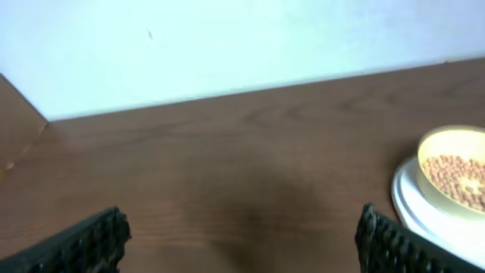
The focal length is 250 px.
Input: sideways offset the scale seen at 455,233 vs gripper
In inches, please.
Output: Should be 9.5 in right.
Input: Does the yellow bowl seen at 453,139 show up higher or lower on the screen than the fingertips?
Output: The yellow bowl seen at 453,139 is higher in the image.
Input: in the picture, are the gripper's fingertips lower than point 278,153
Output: Yes.
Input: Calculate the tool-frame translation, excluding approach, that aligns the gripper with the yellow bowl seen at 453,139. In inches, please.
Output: You'd move 10.5 in right and 2.7 in down.
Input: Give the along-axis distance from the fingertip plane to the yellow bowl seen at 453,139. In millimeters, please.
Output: 209 mm along the approach axis.
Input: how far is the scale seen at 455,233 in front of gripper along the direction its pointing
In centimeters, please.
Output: Looks like 13.0 cm.
